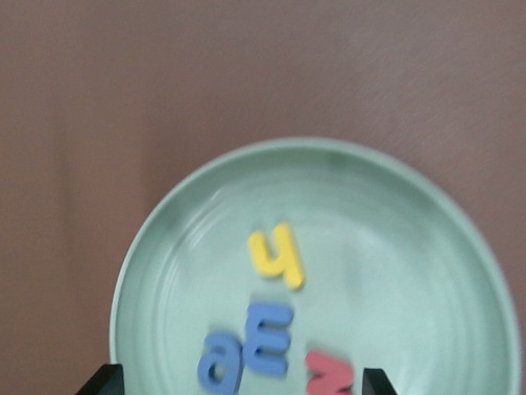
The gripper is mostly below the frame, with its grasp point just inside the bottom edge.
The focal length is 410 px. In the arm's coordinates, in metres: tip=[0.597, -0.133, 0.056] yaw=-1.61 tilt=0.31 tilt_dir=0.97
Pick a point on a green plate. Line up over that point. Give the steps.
Green plate: at (404, 295)
Spot straight below the gripper: (275, 359)
Error right in the picture ~ 0.066 m
Error up in the picture ~ 0.034 m
Picture right, in the arm's axes = (cos(yaw), sin(yaw)) = (cos(-1.61), sin(-1.61)) = (-0.039, -0.999)
Picture up, in the arm's axes = (-sin(yaw), cos(yaw)) = (0.999, -0.039)
Move = error right * picture right + error up * picture up = 0.066 * (-0.039, -0.999) + 0.034 * (0.999, -0.039) = (0.031, -0.067) m
Target = tip + move = (0.597, -0.133) + (0.031, -0.067) = (0.628, -0.200) m
Length of the move = sqrt(0.031**2 + (-0.067)**2) = 0.074 m
Lined up before moving (within 0.02 m)? 0.074 >= 0.02, so no
